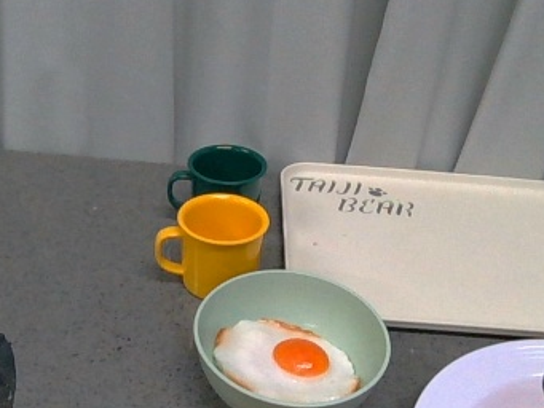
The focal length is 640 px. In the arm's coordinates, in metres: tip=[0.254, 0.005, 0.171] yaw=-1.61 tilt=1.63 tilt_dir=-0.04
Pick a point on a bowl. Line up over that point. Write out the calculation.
Bowl: pixel (315, 303)
Going straight down, the gripper lands: below the picture
Offset right in the picture ~ 0.073 m
Offset up in the picture ~ 0.335 m
Picture right, in the arm's axes = (cos(yaw), sin(yaw)) = (cos(-1.61), sin(-1.61)) = (-0.039, -0.999)
Picture up, in the arm's axes = (-sin(yaw), cos(yaw)) = (0.999, -0.039)
Move = offset right * picture right + offset up * picture up = 0.073 * (-0.039, -0.999) + 0.335 * (0.999, -0.039) = (0.332, -0.086) m
Target = tip + move = (0.254, 0.005) + (0.332, -0.086) = (0.586, -0.081) m
Length of the move = sqrt(0.332**2 + (-0.086)**2) = 0.343 m
Lined up already (within 0.02 m)? 0.343 >= 0.02, so no
